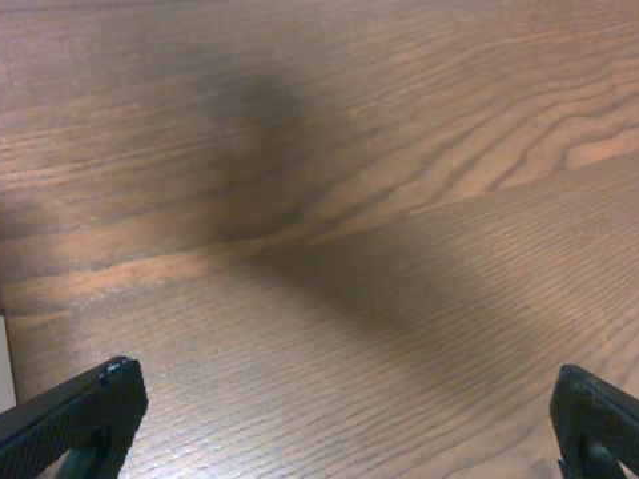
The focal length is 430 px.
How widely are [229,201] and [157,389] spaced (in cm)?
11.7

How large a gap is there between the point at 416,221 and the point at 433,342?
0.083m

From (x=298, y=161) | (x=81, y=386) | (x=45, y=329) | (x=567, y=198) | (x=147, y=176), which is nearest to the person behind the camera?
(x=81, y=386)

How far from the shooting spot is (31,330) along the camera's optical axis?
240 millimetres

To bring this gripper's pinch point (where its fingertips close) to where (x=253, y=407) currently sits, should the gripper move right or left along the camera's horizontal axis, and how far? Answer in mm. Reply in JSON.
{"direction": "left", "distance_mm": 42}

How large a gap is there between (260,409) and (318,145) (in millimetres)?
173

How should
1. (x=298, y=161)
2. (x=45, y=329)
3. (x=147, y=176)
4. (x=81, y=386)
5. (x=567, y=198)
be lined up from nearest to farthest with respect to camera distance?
(x=81, y=386), (x=45, y=329), (x=147, y=176), (x=298, y=161), (x=567, y=198)

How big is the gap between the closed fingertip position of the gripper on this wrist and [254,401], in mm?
173

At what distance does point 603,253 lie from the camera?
321mm

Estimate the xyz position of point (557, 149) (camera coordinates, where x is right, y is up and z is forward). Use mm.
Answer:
(192, 73, 337)

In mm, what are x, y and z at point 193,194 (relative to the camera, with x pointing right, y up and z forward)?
(-78, 28, 274)

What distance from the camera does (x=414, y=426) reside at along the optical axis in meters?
0.264

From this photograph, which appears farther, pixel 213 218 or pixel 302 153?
pixel 302 153

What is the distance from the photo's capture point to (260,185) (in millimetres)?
284

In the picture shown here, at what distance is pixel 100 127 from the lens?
27.4cm

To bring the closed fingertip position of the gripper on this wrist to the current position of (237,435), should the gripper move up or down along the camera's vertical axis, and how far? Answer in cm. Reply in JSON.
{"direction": "down", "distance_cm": 7.6}

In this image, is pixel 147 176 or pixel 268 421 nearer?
pixel 268 421

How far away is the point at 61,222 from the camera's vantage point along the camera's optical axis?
256mm

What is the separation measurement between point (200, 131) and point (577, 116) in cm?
30.3

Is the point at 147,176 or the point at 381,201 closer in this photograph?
the point at 147,176

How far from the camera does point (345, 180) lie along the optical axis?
0.972ft

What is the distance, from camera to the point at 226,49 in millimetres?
303

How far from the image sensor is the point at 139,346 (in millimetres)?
248

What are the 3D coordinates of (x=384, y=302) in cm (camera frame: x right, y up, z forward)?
(4.2, -4.1, 28.0)

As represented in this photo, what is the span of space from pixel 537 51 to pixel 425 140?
147 mm

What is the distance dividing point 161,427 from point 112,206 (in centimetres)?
13.0

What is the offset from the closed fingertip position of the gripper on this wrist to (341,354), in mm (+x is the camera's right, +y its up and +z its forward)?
(9, -37, 172)
